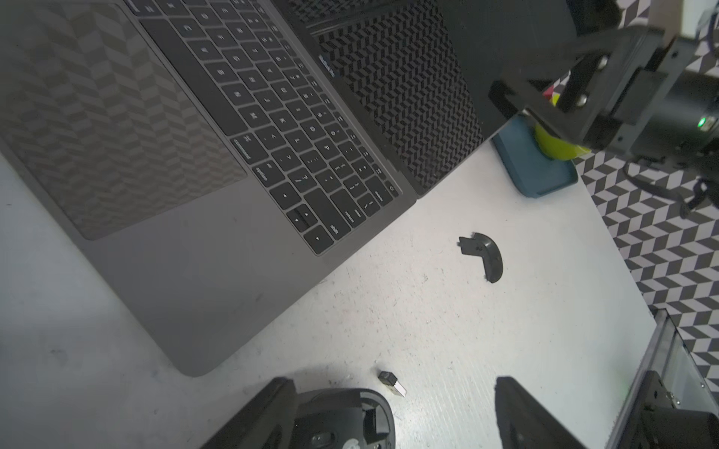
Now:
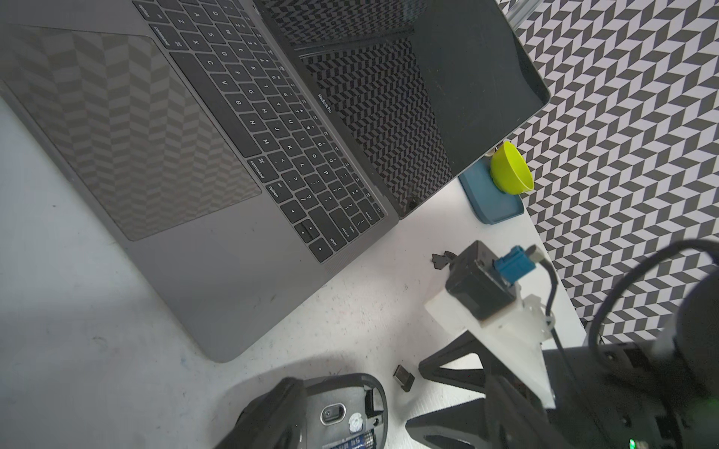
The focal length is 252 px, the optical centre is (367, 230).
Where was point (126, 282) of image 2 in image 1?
[87, 287]
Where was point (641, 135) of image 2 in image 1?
out of view
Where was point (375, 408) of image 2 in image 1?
[378, 430]
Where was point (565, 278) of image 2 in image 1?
[630, 259]
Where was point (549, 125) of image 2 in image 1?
hidden
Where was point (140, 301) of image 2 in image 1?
[104, 307]
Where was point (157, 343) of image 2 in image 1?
[123, 355]
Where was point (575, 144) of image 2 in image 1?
hidden
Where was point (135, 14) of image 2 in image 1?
out of view
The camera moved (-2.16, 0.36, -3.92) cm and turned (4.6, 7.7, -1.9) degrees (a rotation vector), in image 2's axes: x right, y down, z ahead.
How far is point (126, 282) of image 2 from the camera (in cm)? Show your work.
Match in image 1: (87, 287)
Lens distortion: small
Without the rotation = (87, 287) rotated by (-4.6, -7.7, 1.9) degrees = (-14, 310)
Parallax in x = -14 - 126 = -140 px
Pixels from centre = -14 - 367 = -381 px
Depth = (focal length * move right - pixels from centre * move ahead) / parallax = (252 * (-2.16) - (-381) * (-3.92)) / (-140) = (-544.32 - 1493.52) / (-140) = -2037.84 / (-140) = 14.6 cm
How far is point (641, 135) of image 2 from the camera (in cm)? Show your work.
Match in image 1: out of view, so can't triangulate
Depth by eye: about 51.7 cm
